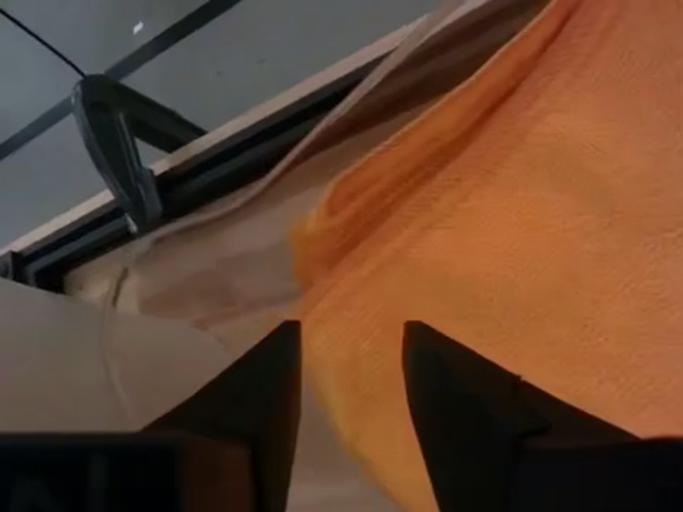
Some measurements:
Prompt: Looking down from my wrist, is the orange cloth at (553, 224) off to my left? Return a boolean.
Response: False

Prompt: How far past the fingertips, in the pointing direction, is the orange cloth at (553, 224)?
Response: ~3.0 in.

